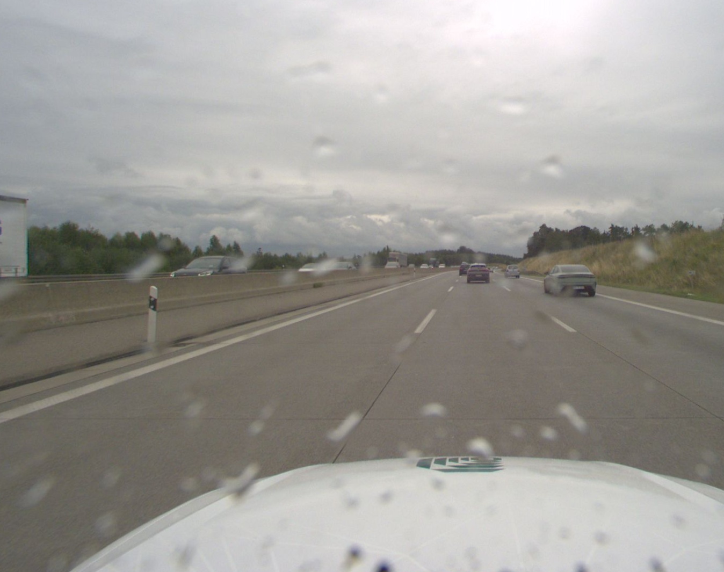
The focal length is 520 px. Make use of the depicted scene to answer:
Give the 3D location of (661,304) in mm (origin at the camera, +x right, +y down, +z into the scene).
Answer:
(10541, 675, 16771)

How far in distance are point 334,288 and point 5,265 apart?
14.0 m

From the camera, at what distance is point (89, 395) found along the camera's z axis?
694 centimetres

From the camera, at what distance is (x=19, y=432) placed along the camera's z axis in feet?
18.3

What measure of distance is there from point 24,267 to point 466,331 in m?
19.9

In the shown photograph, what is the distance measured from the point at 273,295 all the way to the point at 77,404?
15.6 metres

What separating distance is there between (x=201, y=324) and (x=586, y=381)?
10212 millimetres

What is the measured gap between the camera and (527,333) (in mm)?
10724

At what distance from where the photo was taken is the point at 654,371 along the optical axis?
6620 mm

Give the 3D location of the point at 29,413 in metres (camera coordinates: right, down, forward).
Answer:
(-3.40, 1.31, 6.29)

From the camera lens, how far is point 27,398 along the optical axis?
696cm

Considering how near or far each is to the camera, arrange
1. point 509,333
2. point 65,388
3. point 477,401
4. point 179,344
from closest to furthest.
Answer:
point 477,401 < point 65,388 < point 509,333 < point 179,344

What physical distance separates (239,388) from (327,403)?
1.51 metres

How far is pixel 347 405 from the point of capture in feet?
19.2

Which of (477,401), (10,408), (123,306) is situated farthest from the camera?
(123,306)

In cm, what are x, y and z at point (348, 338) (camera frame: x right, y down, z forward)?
(-17, 106, 1113)

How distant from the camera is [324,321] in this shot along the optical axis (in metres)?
14.5

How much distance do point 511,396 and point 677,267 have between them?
33044 millimetres

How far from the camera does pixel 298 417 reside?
557 cm

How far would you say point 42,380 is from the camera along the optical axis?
325 inches

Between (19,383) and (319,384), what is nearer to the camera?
(319,384)

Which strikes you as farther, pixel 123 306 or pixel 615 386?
pixel 123 306

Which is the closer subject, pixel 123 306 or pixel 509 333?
pixel 509 333
